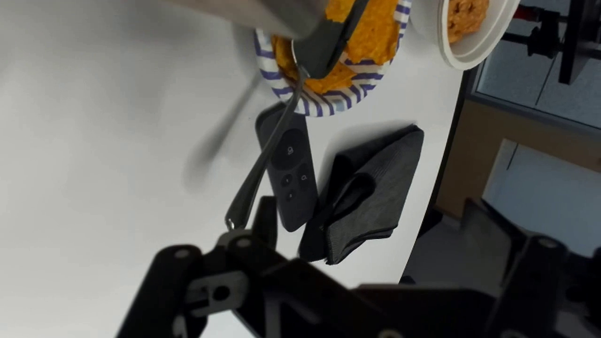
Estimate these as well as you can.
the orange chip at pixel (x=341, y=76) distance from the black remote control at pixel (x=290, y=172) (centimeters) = 9.5
